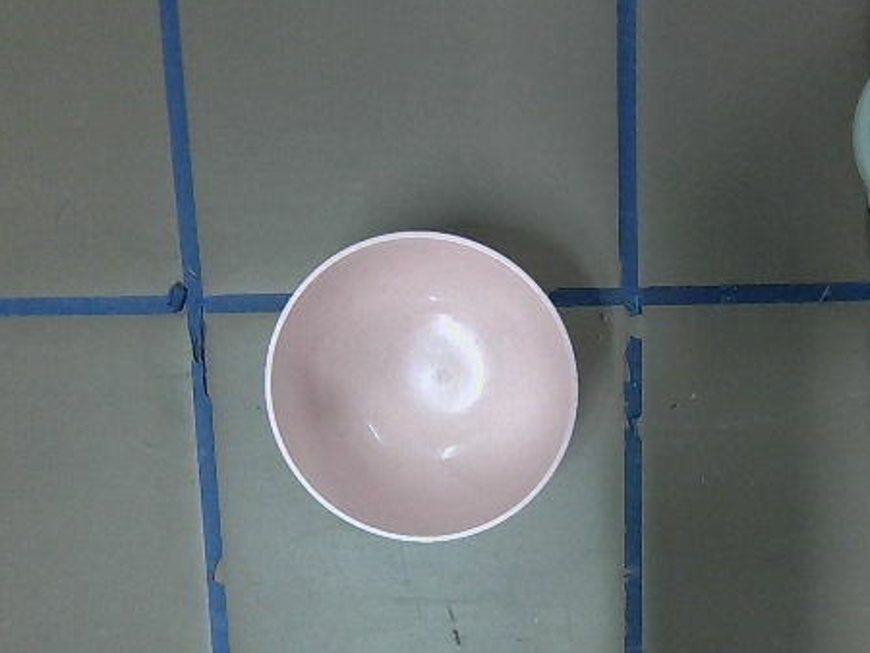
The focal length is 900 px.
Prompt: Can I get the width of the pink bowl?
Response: About 14.8 cm, judging by the image.

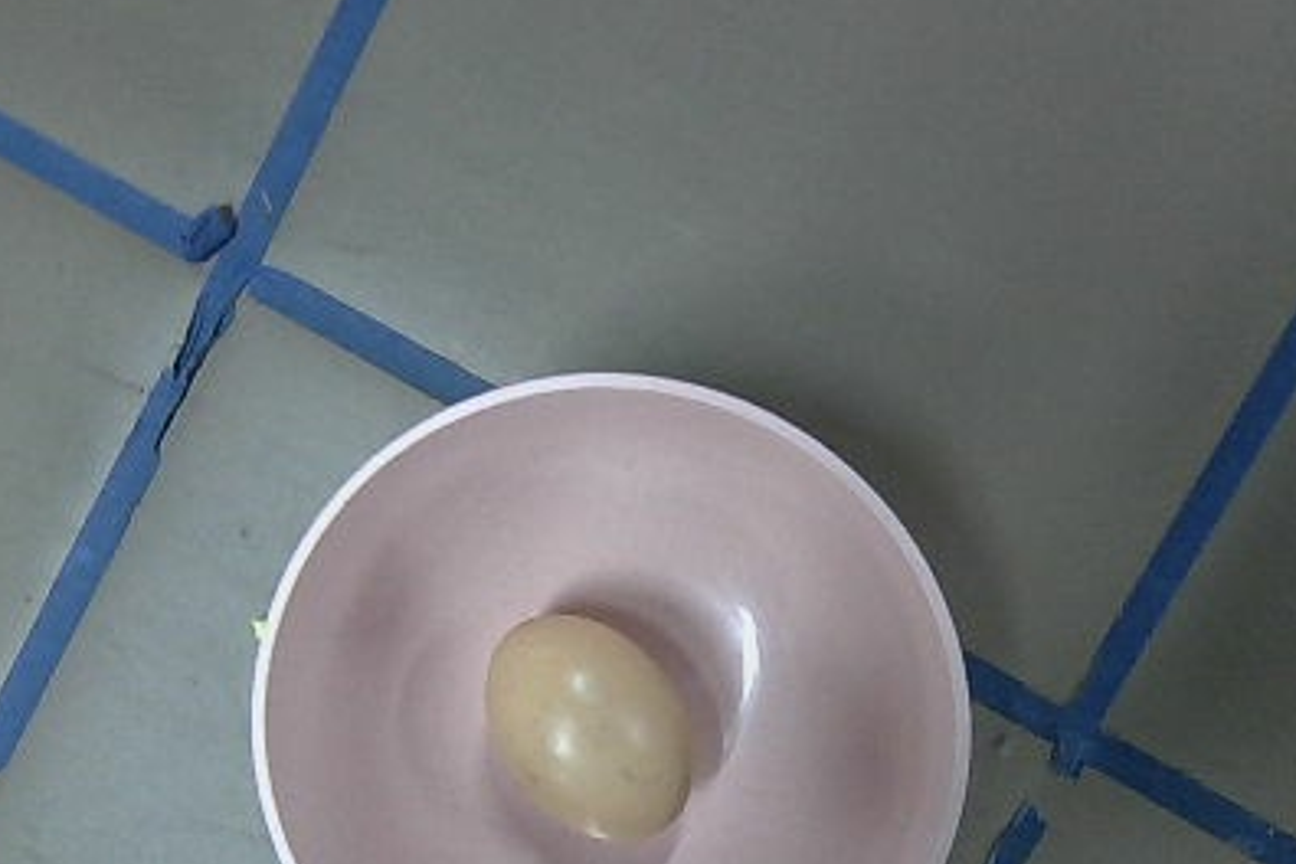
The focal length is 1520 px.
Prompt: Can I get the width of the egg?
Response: About 4.7 cm, judging by the image.

